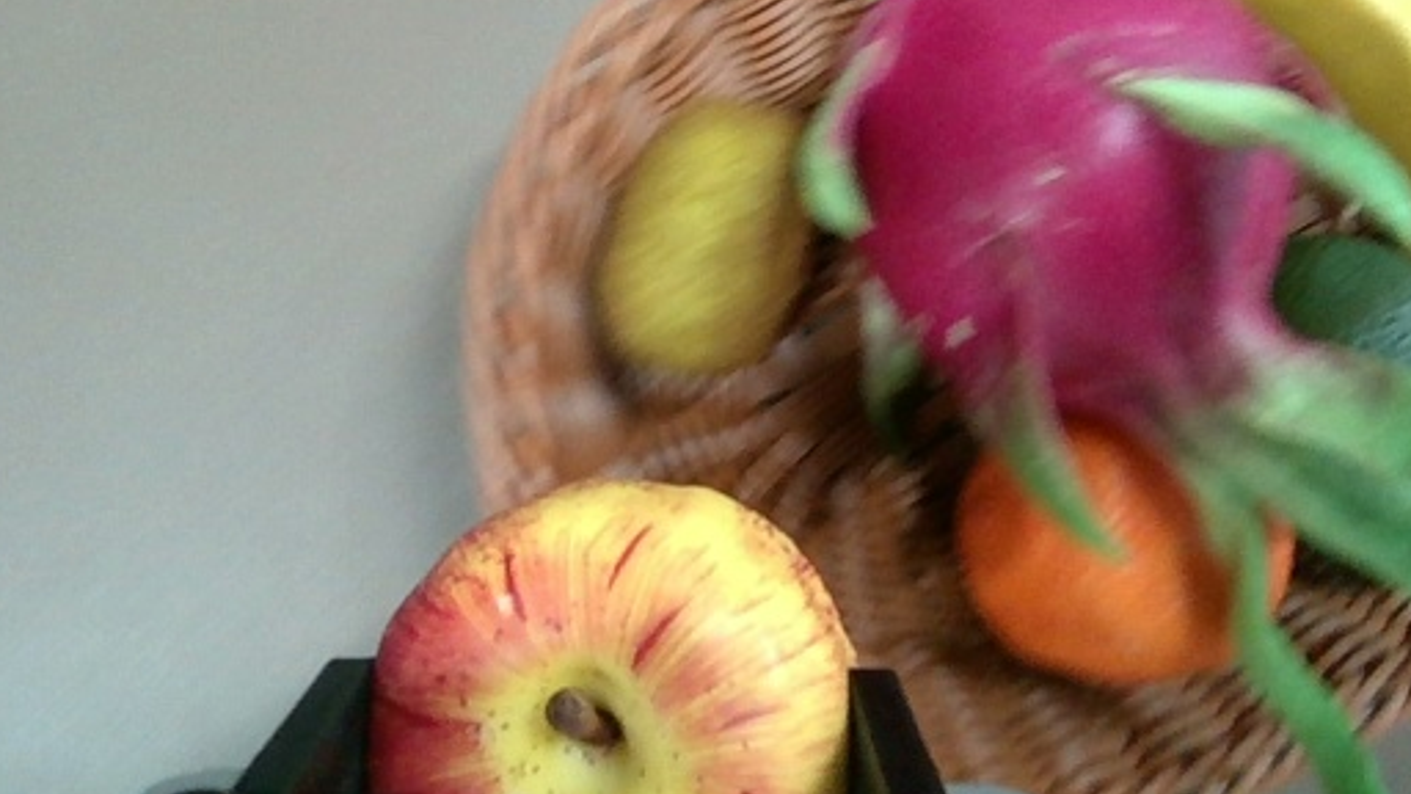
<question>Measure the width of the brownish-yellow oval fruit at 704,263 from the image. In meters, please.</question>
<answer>0.047 meters</answer>
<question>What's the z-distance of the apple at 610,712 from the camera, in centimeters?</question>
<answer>13.7 centimeters</answer>
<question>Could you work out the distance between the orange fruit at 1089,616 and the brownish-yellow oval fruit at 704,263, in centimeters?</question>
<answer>11.6 centimeters</answer>
